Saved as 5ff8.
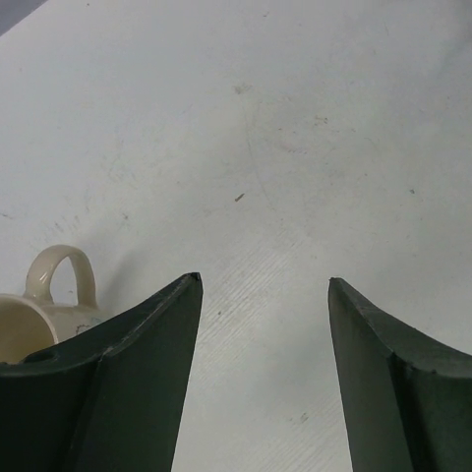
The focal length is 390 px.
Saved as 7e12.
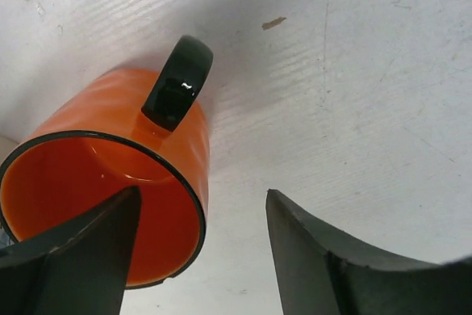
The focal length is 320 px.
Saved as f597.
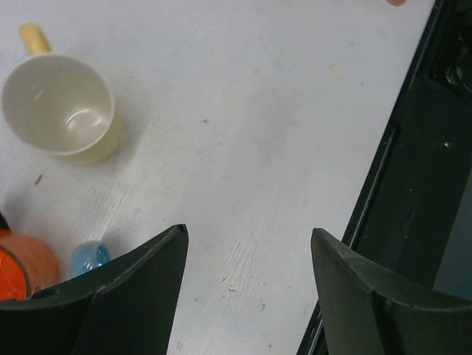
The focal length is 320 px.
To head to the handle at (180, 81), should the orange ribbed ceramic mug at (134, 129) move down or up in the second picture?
up

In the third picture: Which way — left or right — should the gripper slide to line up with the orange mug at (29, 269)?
left

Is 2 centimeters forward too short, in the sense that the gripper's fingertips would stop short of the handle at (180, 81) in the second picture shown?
no

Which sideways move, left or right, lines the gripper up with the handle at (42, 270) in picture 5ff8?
left

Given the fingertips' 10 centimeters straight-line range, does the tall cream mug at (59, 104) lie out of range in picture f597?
yes

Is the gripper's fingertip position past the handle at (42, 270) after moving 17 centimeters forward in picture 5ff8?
yes

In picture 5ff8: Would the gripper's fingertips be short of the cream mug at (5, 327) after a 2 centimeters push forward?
yes

